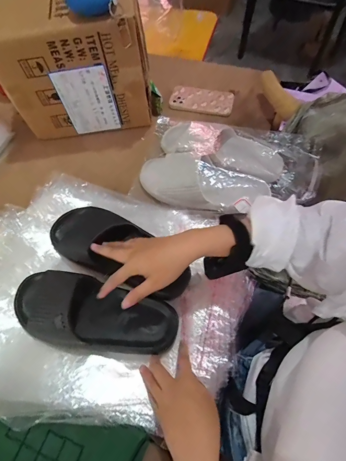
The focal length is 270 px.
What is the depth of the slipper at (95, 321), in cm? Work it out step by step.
Opposite edges: (14, 300), (178, 328)
Physical size parallel to the image plane: about 26.0 cm
Size in the image = sqrt((178 - 14)^2 + (328 - 300)^2) = 166 px
Depth = focal length * physical size / size in the image = 270 * 26.0 / 166 = 42.3 cm
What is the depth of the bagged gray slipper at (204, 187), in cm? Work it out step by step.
Opposite edges: (142, 166), (250, 205)
Physical size parallel to the image plane: about 23.4 cm
Size in the image = sqrt((250 - 142)^2 + (205 - 166)^2) = 115 px
Depth = focal length * physical size / size in the image = 270 * 23.4 / 115 = 54.9 cm
